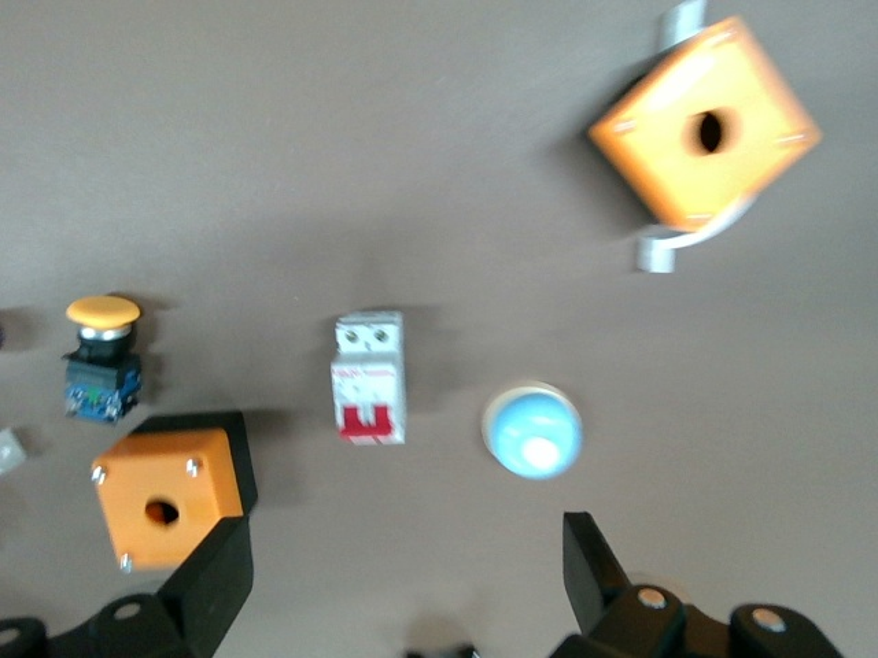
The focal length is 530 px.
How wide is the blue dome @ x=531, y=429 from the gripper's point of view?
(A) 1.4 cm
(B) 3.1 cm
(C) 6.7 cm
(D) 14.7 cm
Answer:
C
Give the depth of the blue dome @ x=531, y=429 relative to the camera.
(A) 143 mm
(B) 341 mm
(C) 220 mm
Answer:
B
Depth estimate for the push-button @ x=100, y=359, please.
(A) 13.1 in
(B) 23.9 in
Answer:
A
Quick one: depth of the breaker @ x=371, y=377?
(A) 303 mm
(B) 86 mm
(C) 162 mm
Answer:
A
